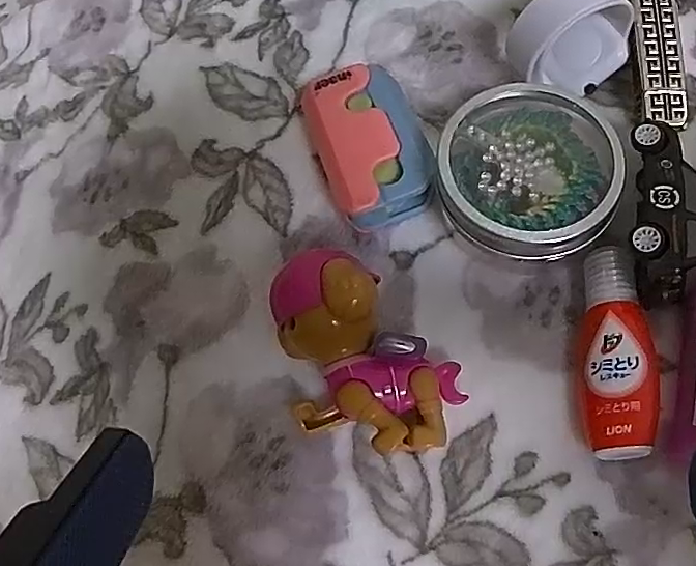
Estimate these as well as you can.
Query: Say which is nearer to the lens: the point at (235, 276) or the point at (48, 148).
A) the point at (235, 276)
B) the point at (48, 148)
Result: A
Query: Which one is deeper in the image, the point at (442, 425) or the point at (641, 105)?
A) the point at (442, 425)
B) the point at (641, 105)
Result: B
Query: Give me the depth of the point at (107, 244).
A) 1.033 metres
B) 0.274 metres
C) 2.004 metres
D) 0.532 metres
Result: B
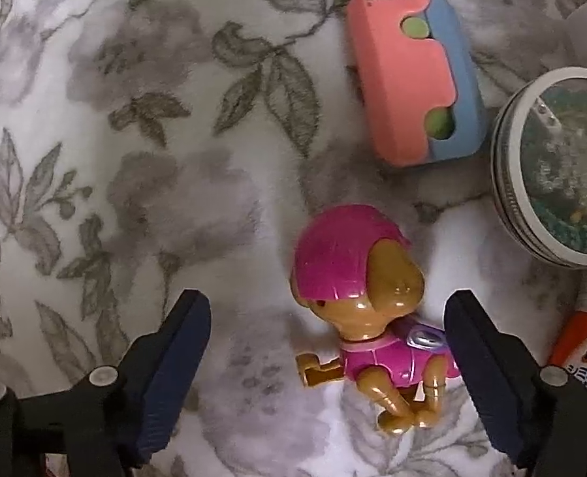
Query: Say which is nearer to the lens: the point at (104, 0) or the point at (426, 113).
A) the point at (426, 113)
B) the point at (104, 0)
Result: A
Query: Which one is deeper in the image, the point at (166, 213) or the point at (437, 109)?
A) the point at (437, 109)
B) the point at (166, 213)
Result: B
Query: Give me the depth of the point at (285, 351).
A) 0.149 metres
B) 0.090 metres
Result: A
